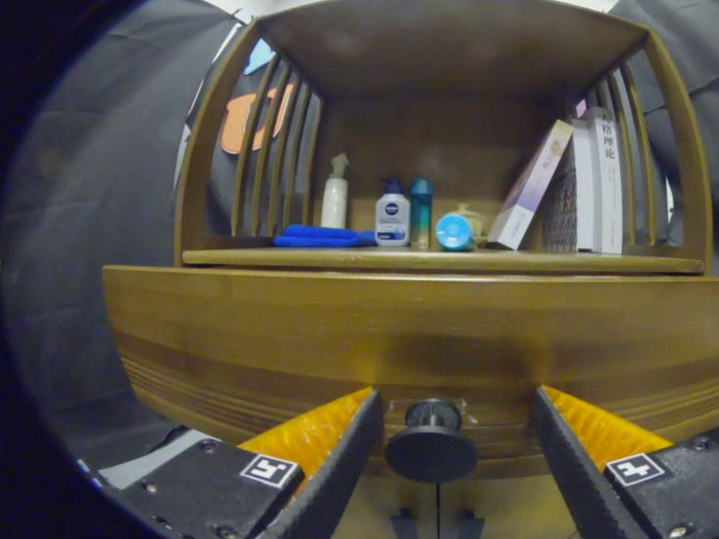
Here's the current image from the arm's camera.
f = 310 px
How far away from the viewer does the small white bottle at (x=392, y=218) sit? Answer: 60.5 centimetres
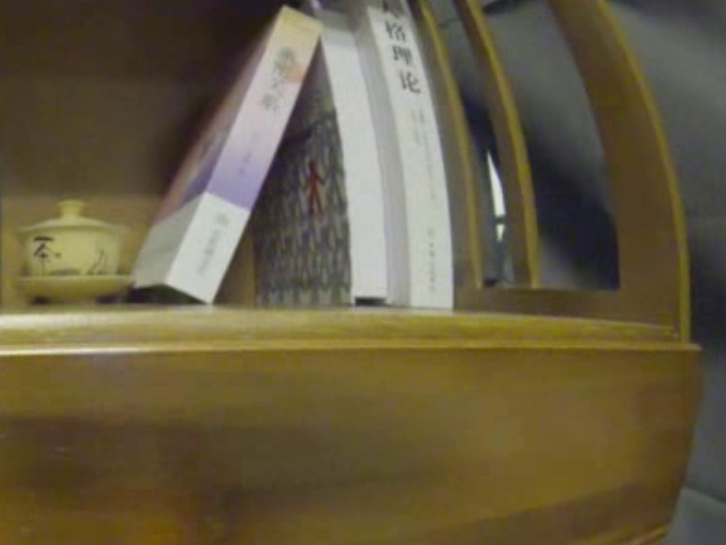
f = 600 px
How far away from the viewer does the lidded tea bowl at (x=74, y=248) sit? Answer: 36.1 centimetres
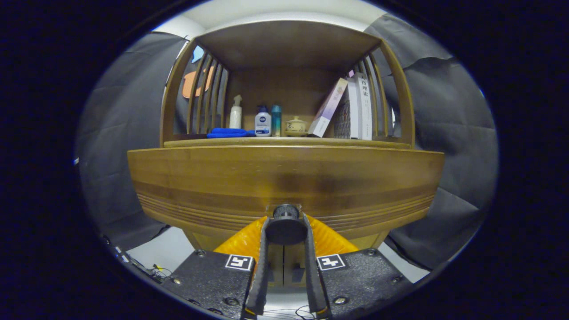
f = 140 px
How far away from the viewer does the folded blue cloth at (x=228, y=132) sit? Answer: 41.7 centimetres
